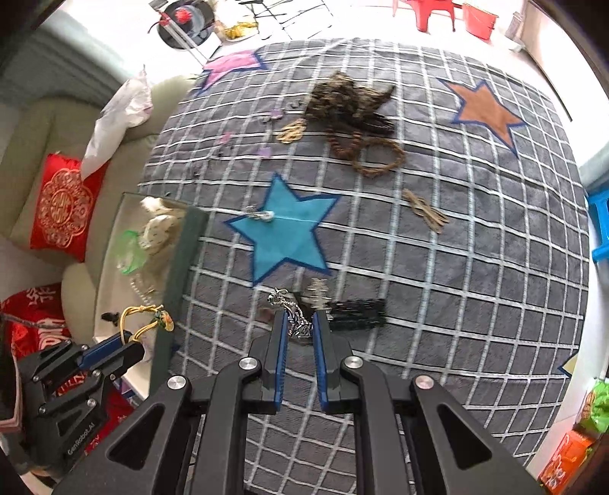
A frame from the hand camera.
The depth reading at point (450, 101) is 22 centimeters.
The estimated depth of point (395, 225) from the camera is 22 centimeters.
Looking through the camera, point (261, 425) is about 23 centimeters away.
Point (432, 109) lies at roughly 22 centimeters from the camera.
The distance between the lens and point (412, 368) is 19 centimeters.
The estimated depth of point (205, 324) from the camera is 26 centimeters.
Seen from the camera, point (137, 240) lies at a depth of 32 centimeters.
